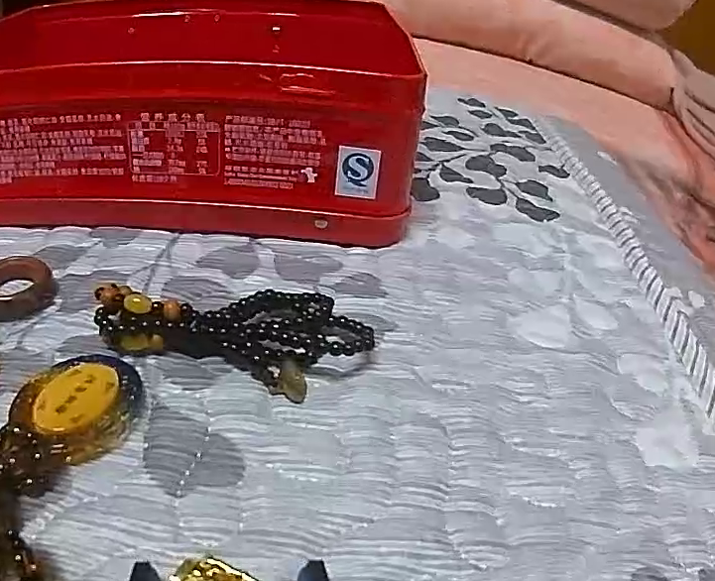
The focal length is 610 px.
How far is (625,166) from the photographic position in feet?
2.35

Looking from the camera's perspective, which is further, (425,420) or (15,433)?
(425,420)

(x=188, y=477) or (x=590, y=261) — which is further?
(x=590, y=261)

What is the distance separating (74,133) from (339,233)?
10.6 cm

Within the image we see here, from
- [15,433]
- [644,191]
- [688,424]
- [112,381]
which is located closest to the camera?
[15,433]

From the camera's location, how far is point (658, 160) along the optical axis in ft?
2.32

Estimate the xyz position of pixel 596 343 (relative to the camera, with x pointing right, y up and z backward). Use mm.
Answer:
(86, -15, -207)

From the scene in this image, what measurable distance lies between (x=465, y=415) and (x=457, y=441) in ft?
0.03

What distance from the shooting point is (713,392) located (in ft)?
0.65

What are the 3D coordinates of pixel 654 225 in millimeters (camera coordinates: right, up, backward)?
(165, 44, -312)

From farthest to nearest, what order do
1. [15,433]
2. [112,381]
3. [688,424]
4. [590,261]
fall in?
[590,261] → [688,424] → [112,381] → [15,433]

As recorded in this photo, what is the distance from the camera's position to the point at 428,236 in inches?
9.86

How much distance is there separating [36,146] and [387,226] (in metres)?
0.14

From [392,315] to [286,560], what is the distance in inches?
3.83

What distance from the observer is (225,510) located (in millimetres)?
129

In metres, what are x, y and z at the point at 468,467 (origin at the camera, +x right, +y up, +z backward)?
(0.030, -0.044, -0.151)

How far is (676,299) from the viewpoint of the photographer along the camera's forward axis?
247mm

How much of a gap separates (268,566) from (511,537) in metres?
0.06

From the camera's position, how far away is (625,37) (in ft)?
2.75

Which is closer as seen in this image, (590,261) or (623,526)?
(623,526)

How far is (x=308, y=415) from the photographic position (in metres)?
0.16

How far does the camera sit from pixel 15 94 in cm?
19.4

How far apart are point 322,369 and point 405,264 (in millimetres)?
70
